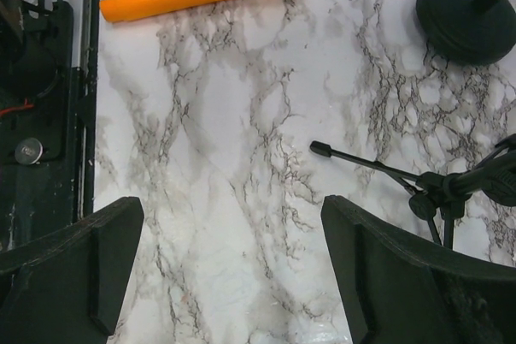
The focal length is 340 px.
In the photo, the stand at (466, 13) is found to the right of the gripper.
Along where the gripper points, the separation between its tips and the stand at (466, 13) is 10.3 inches.
